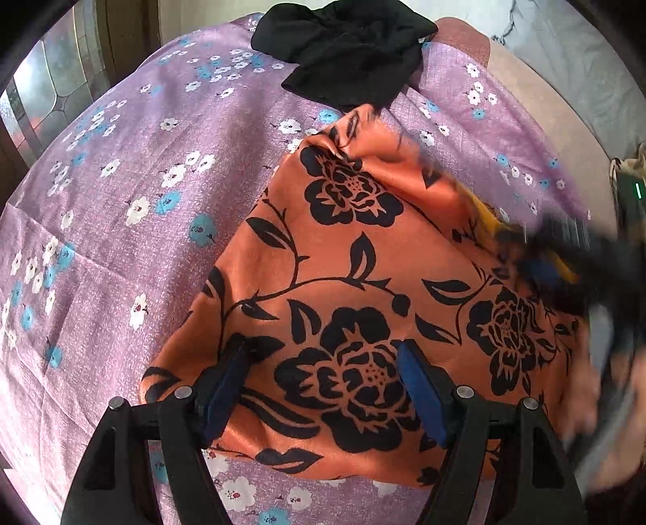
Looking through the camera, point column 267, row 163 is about 0.19 m away.
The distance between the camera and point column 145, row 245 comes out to 0.14 m.
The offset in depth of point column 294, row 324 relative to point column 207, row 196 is -0.03 m.
